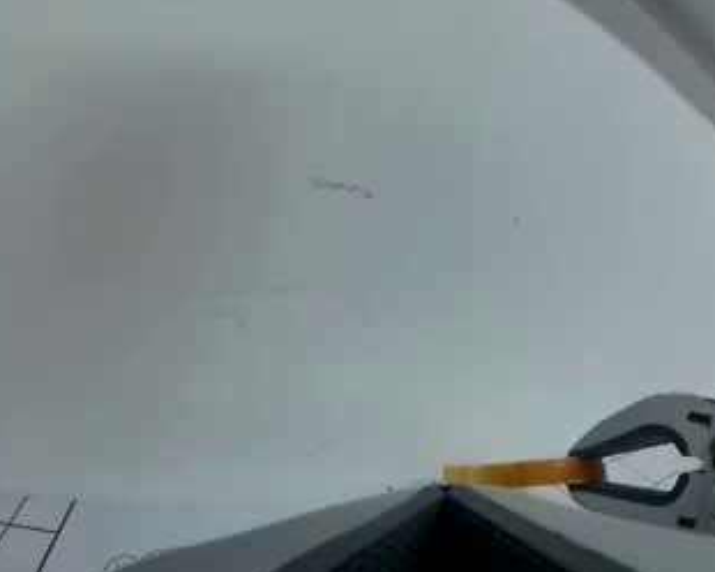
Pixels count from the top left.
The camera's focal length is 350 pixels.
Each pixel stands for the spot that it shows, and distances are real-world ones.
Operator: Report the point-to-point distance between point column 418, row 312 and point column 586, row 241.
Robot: 22.8 cm
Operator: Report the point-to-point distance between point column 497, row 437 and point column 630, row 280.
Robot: 28.4 cm
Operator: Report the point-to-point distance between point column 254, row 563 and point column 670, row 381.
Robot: 69.3 cm
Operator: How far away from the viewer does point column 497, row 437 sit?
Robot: 35.5 cm
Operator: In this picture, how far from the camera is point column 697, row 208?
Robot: 40.2 cm
